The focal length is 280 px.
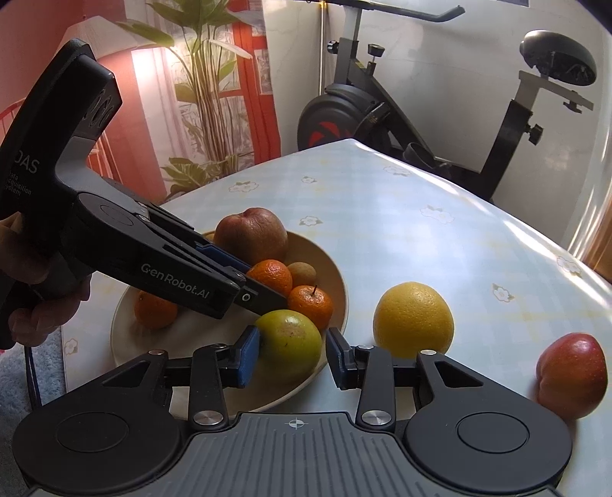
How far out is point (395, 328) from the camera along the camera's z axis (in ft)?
0.539

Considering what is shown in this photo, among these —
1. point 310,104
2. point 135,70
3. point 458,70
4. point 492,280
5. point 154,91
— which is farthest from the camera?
point 310,104

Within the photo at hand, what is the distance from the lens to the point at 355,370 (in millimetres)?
97

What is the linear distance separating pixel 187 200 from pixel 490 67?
39.17 inches

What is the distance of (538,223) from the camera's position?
28.88 inches

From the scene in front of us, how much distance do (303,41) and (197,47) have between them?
677 millimetres

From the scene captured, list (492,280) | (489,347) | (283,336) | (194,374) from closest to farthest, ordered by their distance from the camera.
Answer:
(194,374) → (283,336) → (489,347) → (492,280)

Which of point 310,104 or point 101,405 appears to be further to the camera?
point 310,104

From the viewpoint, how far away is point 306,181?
0.416 metres

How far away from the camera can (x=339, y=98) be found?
85.4 centimetres

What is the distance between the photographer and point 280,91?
104.5 centimetres

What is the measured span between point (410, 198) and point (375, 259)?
14.3cm

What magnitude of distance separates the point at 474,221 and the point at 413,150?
1.182 feet

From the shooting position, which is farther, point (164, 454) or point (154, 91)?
point (154, 91)

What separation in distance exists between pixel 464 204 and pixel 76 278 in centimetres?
43.2

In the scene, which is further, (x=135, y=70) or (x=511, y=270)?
(x=135, y=70)

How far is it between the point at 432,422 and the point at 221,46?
837 mm

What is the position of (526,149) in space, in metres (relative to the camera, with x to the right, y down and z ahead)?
(0.771, -0.393, 0.652)

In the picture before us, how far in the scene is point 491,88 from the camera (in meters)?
0.635

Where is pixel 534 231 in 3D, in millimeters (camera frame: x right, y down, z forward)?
(333, -51, 290)

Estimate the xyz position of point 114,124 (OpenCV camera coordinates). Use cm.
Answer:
(-43.3, -34.3, 51.9)

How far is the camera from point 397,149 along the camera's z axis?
0.831m

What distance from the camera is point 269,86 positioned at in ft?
2.380
